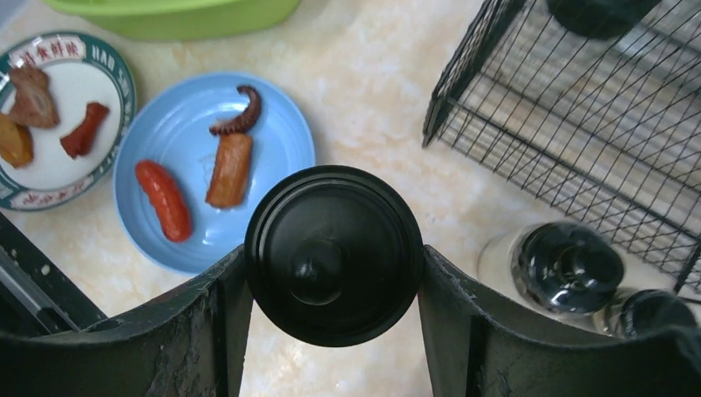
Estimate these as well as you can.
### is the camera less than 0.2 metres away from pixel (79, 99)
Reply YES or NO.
NO.

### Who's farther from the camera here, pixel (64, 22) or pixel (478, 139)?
Pixel (64, 22).

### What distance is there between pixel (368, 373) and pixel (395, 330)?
About 0.044 metres.

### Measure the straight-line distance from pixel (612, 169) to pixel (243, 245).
About 0.347 metres.

